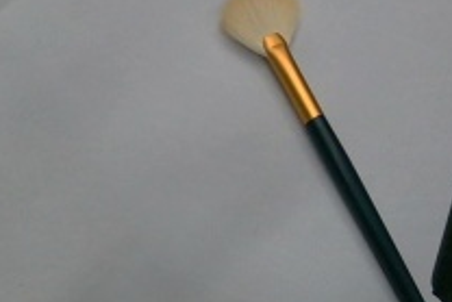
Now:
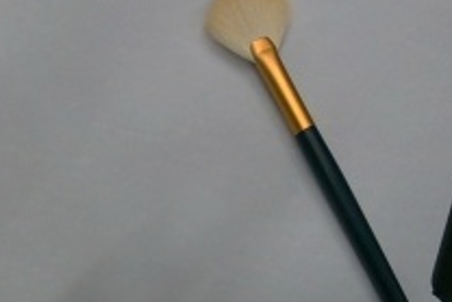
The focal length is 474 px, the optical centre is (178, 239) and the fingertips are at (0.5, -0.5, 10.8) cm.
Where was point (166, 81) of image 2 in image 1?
[182, 74]
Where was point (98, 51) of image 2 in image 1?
[119, 45]
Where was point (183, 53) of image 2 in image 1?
[199, 47]
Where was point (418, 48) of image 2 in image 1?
[420, 48]
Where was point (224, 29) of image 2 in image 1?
[238, 25]
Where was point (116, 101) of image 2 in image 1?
[134, 92]
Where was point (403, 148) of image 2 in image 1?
[408, 142]
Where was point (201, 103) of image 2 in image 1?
[215, 94]
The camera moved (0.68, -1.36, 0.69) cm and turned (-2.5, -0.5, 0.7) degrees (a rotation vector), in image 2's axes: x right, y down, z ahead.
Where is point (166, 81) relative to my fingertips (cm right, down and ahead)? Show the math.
Same point in image 1: (182, 74)
Lens distortion: small
Without the rotation = (182, 74) rotated by (2.5, 0.5, -0.7) degrees = (184, 50)
Parallax in y = 50 - 81 = -31 px
Pixels from centre = 50 - 239 = -189 px
Depth = (focal length * move down - pixels from centre * move ahead) / parallax = (474 * (-1.36) - (-189) * 0.69) / (-31) = (-644.64 - (-130.41)) / (-31) = -514.23 / (-31) = 16.6 cm
Right of the camera = (x - centre x) * depth / focal length = (166 - 178) * 16.6 / 474 = -0.4 cm
Down from the camera = (y - centre y) * depth / focal length = (81 - 239) * 16.6 / 474 = -5.5 cm
Offset = (right, down, depth) - fingertips = (-0.4, -5.5, 16.6) - (0.5, -0.5, 10.8) = (-0.9, -5.0, 5.8) cm
Between the fingers? no
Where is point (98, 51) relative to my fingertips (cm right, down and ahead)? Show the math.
Same point in image 1: (119, 45)
Lens distortion: small
Without the rotation = (119, 45) rotated by (2.5, 0.5, -0.7) degrees = (120, 21)
Parallax in y = 21 - 51 = -30 px
Pixels from centre = 21 - 239 = -218 px
Depth = (focal length * move down - pixels from centre * move ahead) / parallax = (474 * (-1.36) - (-218) * 0.69) / (-30) = (-644.64 - (-150.42)) / (-30) = -494.22 / (-30) = 16.5 cm
Right of the camera = (x - centre x) * depth / focal length = (98 - 178) * 16.5 / 474 = -2.8 cm
Down from the camera = (y - centre y) * depth / focal length = (51 - 239) * 16.5 / 474 = -6.5 cm
Offset = (right, down, depth) - fingertips = (-2.8, -6.5, 16.5) - (0.5, -0.5, 10.8) = (-3.3, -6.0, 5.7) cm
Between the fingers? no
